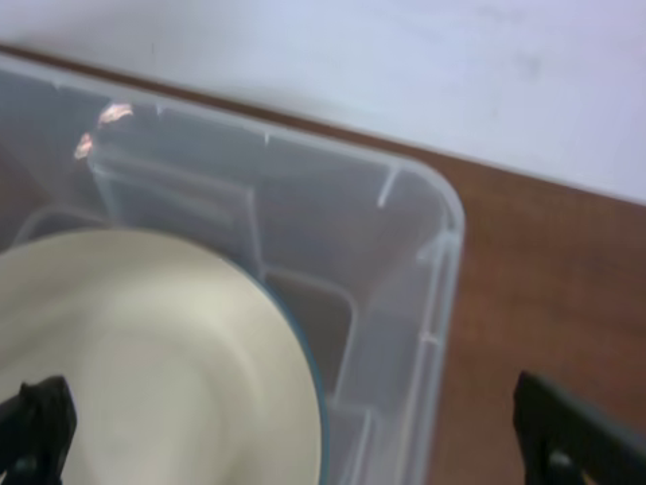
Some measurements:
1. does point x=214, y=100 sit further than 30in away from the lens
no
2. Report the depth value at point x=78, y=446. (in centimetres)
24.6cm
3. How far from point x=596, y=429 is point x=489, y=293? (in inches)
10.3in
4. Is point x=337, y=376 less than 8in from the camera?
no
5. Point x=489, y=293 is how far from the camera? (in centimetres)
32.5cm
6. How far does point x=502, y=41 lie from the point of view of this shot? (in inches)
10.9in
